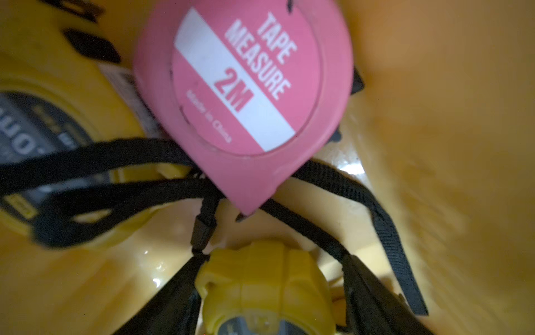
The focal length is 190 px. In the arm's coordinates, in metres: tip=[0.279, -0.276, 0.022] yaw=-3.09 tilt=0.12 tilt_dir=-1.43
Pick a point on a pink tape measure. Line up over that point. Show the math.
Pink tape measure: at (244, 67)
Going straight down, the gripper lands at: (270, 268)
Offset right in the picture: about -0.006 m
Offset up in the picture: about 0.084 m
Picture right, in the arm's axes = (cos(yaw), sin(yaw)) = (cos(-3.09), sin(-3.09)) = (-0.999, -0.052)
Picture up, in the arm's axes = (-sin(yaw), cos(yaw)) = (0.052, -0.999)
Move = offset right * picture right + offset up * picture up = -0.006 * (-0.999, -0.052) + 0.084 * (0.052, -0.999) = (0.010, -0.084) m
Goal = tip + move = (0.279, -0.276) + (0.010, -0.084) = (0.289, -0.360) m
Distance to move = sqrt(0.010^2 + (-0.084)^2) = 0.085 m
Lined up already (within 0.02 m)? 0.085 >= 0.02, so no
